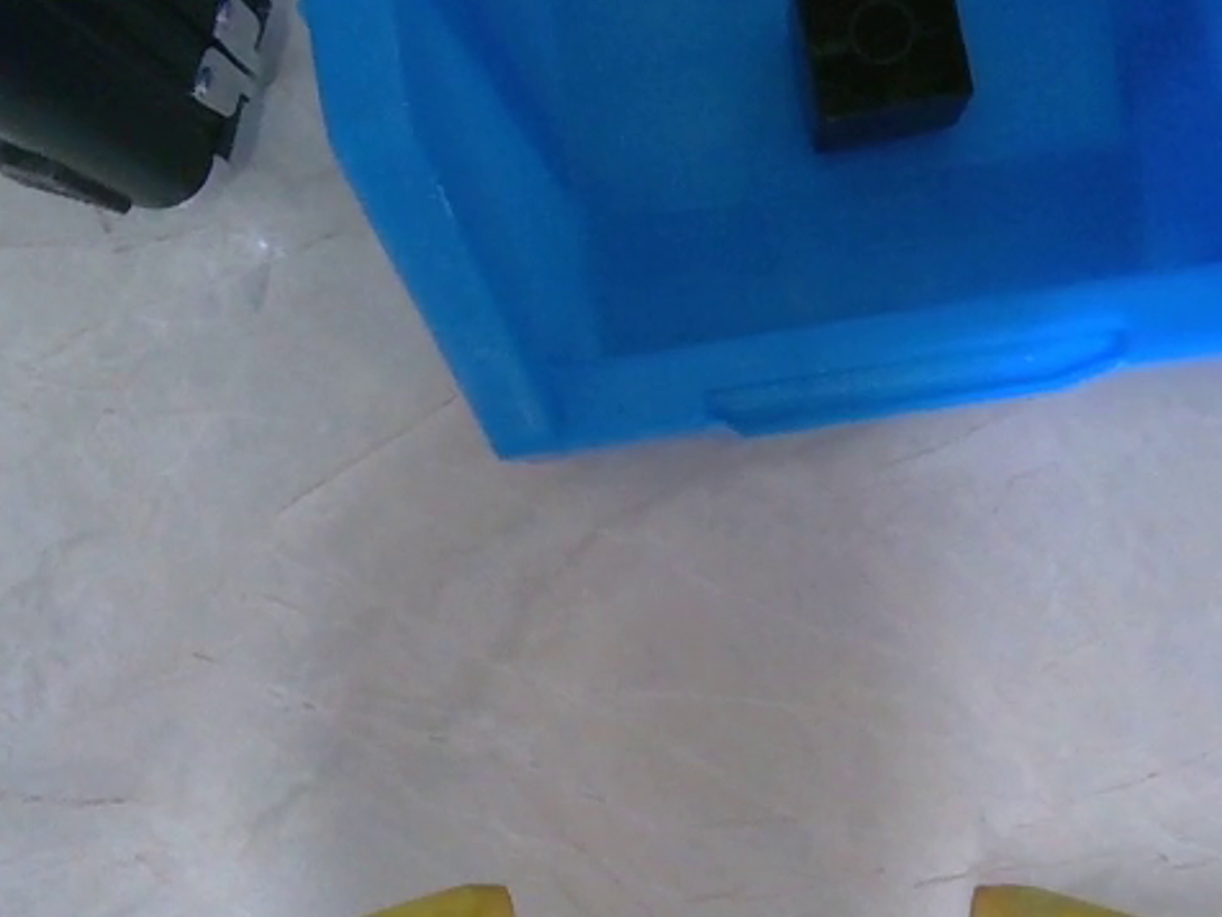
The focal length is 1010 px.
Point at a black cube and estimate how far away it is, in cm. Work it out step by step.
Pixel: (876, 16)
Edge pixels: (799, 61), (961, 29)
Apparent size = √((961 - 799)² + (61 - 29)²) = 165 px
Actual size ≈ 3.3 cm
Depth = focal length · actual size / apparent size = 1010 · 3.3 / 165 = 20.2 cm
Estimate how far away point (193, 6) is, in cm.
19.2
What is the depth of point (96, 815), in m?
0.241
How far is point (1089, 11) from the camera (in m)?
0.225
